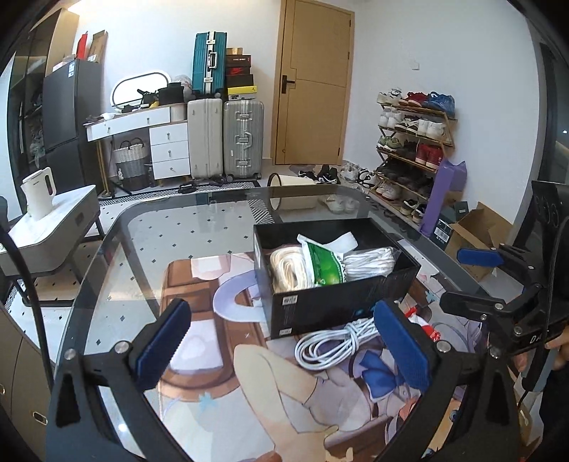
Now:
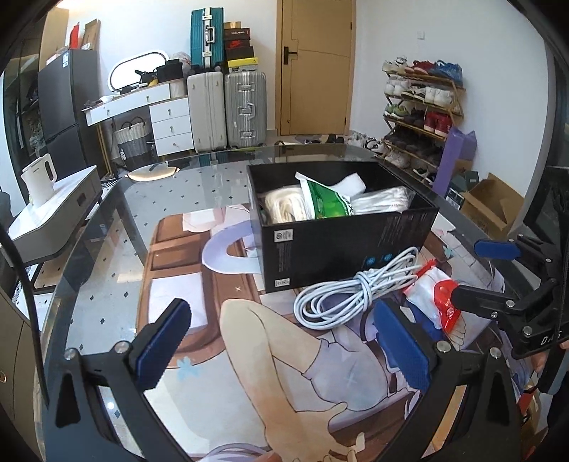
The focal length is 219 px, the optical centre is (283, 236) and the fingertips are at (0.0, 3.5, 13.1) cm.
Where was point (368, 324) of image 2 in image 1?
[356, 364]
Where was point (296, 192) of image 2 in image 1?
[297, 252]
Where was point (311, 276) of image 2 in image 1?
[309, 326]
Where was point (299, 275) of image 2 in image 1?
[299, 326]
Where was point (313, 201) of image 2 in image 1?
[312, 264]
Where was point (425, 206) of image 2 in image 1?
[408, 265]
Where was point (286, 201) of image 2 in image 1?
[289, 261]
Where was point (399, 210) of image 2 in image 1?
[385, 273]
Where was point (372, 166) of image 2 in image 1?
[364, 221]
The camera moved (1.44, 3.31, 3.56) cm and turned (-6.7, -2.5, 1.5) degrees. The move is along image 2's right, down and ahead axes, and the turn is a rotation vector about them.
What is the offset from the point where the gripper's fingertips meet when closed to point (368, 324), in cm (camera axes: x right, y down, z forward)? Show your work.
Match in image 1: (356, 364)
Lens distortion: too large to triangulate
Estimated depth: about 16.3 cm
Right of the camera: about 7.2 cm
Down from the camera: about 7.4 cm
Offset = (right, down, depth) - fingertips = (7.2, 7.4, 16.3) - (0.0, 3.5, 13.1) = (7.2, 3.9, 3.2) cm
Would closing now pinch that exact spot? no
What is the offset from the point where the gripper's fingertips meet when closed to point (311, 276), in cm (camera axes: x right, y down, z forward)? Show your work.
Match in image 1: (309, 326)
Lens distortion: too large to triangulate
Estimated depth: about 18.6 cm
Right of the camera = (x - centre x) * depth / focal length = (311 - 283) * 18.6 / 219 = 2.4 cm
Down from the camera = (y - centre y) * depth / focal length = (276 - 236) * 18.6 / 219 = 3.4 cm
Offset = (right, down, depth) - fingertips = (2.4, 3.4, 18.6) - (0.0, 3.5, 13.1) = (2.4, -0.1, 5.5) cm
Would closing now pinch that exact spot? no
